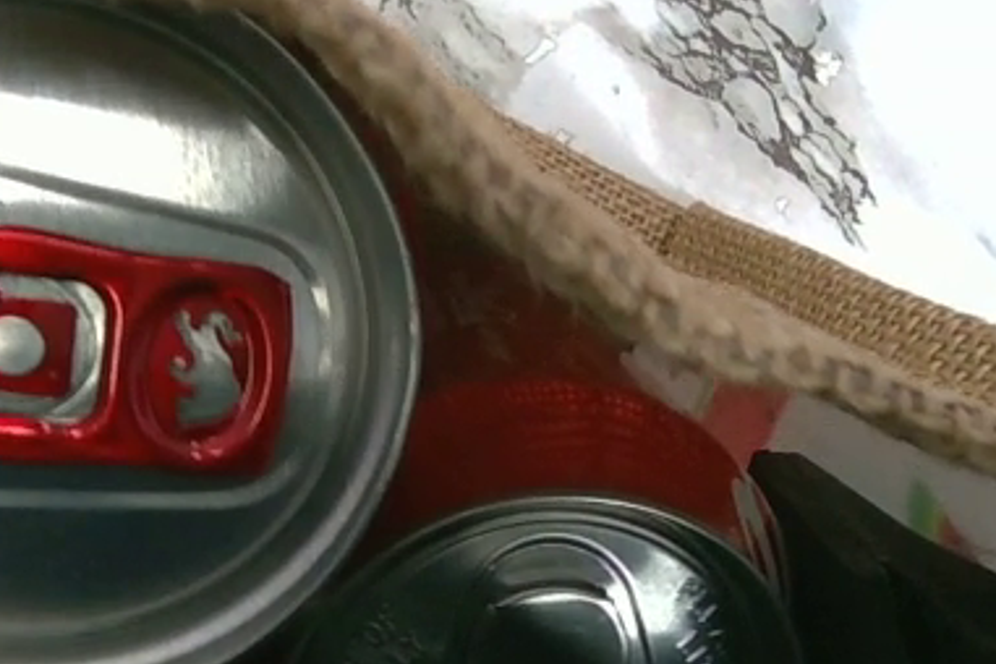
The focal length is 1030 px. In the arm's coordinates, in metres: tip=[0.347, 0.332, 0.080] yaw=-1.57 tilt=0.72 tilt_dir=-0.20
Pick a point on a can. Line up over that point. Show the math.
Can: at (66, 301)
Spot straight below the gripper: (504, 470)
Gap right in the picture ≈ -0.040 m
Gap up in the picture ≈ 0.034 m
Picture right, in the arm's axes = (cos(yaw), sin(yaw)) = (cos(-1.57), sin(-1.57)) = (0.001, -1.000)
Picture up, in the arm's axes = (-sin(yaw), cos(yaw)) = (1.000, 0.001)
Move = gap right · picture right + gap up · picture up = -0.040 · (0.001, -1.000) + 0.034 · (1.000, 0.001) = (0.034, 0.040) m
Target = tip + move = (0.347, 0.332) + (0.034, 0.040) = (0.381, 0.372) m
Distance to move = √(0.034² + 0.040²) = 0.052 m
Lined up already (within 0.02 m)? 0.052 ≥ 0.02, so no
